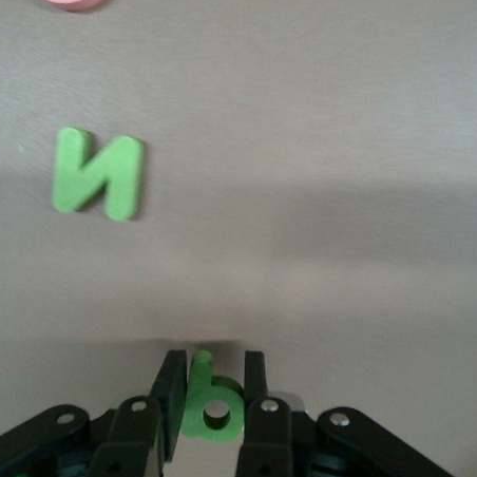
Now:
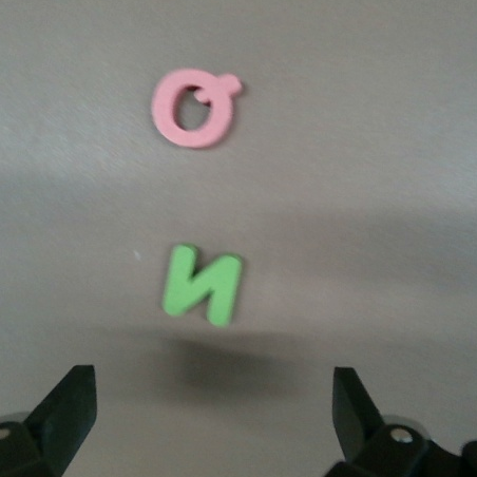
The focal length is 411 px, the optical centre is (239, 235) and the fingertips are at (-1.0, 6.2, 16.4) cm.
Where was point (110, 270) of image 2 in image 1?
out of view
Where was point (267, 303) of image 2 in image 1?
[179, 195]
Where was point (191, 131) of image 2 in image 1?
out of view
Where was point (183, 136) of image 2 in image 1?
out of view
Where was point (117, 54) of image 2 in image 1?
out of view
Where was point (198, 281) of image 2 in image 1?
[91, 169]
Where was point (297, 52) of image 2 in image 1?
out of view
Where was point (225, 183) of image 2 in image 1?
[115, 51]
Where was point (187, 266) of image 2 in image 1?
[76, 152]
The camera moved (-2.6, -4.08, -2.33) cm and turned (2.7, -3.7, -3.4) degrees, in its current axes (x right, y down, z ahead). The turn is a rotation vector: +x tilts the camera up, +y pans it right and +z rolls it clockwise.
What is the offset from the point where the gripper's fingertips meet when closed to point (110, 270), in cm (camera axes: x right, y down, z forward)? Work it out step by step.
Same point in image 1: out of view, so can't triangulate
Depth ~ 19.0 cm
Right of the camera = (x - centre x) * depth / focal length = (110 - 239) * 19.0 / 411 = -6.0 cm
Down from the camera = (y - centre y) * depth / focal length = (270 - 235) * 19.0 / 411 = 1.6 cm
From the fingertips = (right, down, depth) - fingertips = (-6.0, 1.6, 19.0) - (-1.0, 6.2, 16.4) = (-5.0, -4.6, 2.6) cm
If I closed now, would that point be between the fingertips? no
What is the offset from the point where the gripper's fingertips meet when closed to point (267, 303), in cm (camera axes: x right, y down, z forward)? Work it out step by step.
Same point in image 1: (179, 195)
Lens distortion: small
Corrected for the turn = (179, 195) rotated by (-2.7, 3.7, 3.4) degrees = (208, 212)
Shift in y = 212 - 303 = -91 px
Pixels from centre = 212 - 235 = -23 px
Depth = (focal length * move down - pixels from centre * move ahead) / shift = (411 * (-4.08) - (-23) * (-2.33)) / (-91) = (-1676.88 - 53.59) / (-91) = -1730.47 / (-91) = 19.0 cm
Right of the camera = (x - centre x) * depth / focal length = (267 - 239) * 19.0 / 411 = 1.3 cm
Down from the camera = (y - centre y) * depth / focal length = (303 - 235) * 19.0 / 411 = 3.1 cm
From the fingertips = (right, down, depth) - fingertips = (1.3, 3.1, 19.0) - (-1.0, 6.2, 16.4) = (2.3, -3.1, 2.6) cm
If I closed now, would that point be between the fingertips? no
